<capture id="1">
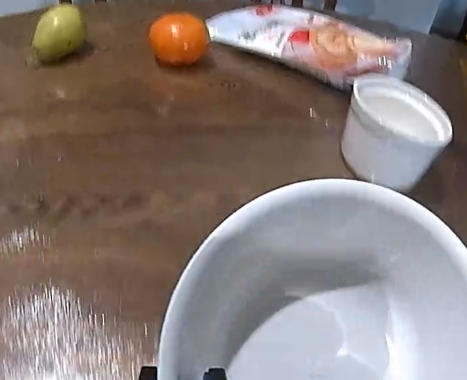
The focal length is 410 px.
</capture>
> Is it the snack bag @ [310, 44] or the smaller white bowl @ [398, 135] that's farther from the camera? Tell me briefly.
My answer is the snack bag.
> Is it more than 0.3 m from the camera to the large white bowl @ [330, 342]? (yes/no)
no
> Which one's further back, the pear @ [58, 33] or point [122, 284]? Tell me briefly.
Looks like the pear @ [58, 33].
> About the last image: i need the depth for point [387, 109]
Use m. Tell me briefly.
Close to 0.324 m.
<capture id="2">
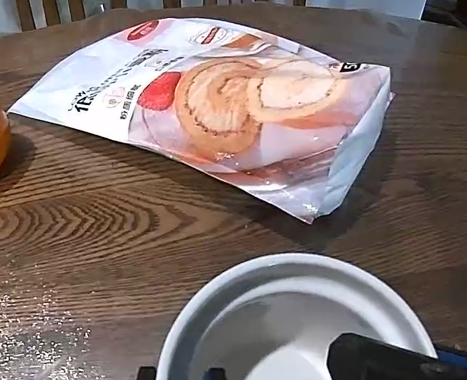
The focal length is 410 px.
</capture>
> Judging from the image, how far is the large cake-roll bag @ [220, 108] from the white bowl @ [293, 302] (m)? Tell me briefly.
Just about 0.105 m.
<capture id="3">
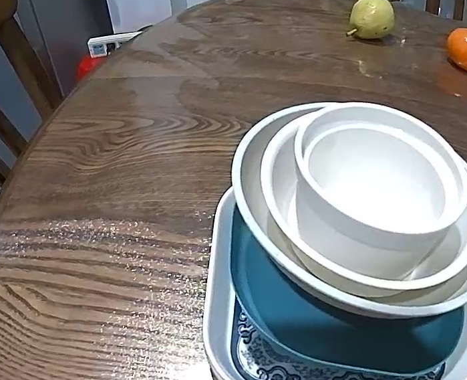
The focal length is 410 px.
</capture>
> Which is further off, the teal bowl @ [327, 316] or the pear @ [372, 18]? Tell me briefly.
The pear lies farther out.
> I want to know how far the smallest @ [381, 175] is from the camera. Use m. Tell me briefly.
Around 0.201 m.
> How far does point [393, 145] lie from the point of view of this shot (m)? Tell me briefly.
Roughly 0.202 m from the viewpoint.
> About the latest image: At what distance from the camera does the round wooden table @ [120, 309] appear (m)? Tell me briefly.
Depth: 0.219 m.
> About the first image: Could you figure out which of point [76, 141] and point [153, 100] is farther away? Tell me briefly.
Looks like point [153, 100].
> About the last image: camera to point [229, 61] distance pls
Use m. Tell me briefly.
Close to 0.431 m.
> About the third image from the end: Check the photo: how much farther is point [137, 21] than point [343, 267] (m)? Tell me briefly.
0.332 m behind.
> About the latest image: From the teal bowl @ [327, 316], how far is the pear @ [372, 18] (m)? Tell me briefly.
~0.410 m
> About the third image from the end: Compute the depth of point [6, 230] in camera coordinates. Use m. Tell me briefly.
Maybe 0.237 m.
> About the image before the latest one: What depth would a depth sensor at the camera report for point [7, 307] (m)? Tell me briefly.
Roughly 0.166 m.
